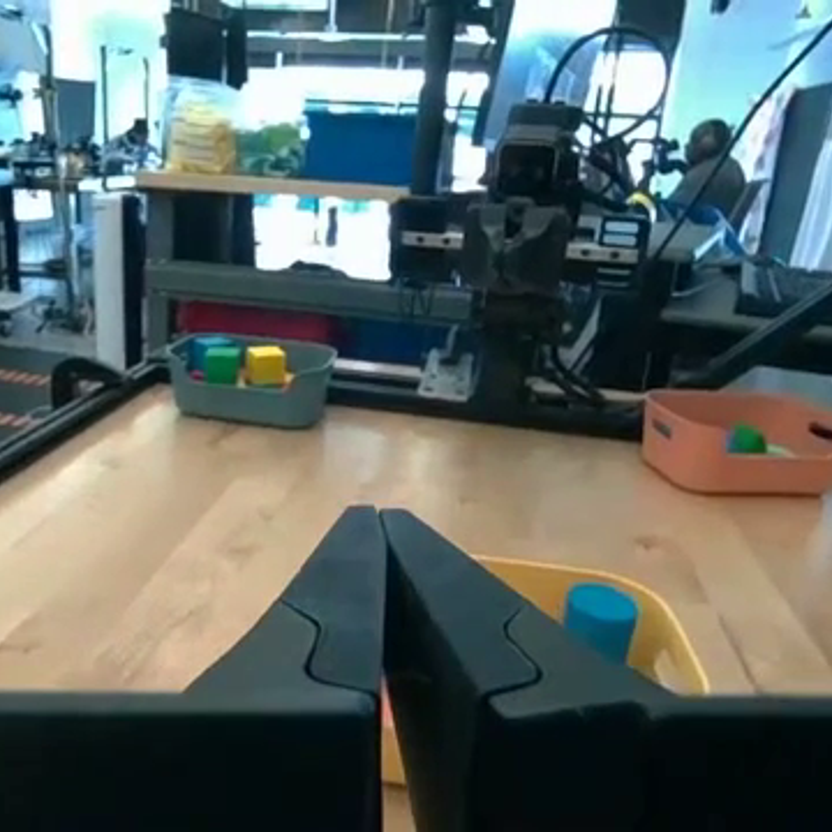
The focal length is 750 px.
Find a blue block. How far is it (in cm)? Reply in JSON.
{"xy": [602, 620], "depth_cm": 31.6}
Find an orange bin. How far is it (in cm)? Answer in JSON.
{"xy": [791, 477], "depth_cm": 59.2}
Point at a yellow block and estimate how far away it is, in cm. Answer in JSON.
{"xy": [262, 357], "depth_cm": 70.4}
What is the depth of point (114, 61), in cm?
393.0
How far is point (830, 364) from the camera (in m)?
0.964
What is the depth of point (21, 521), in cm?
49.5
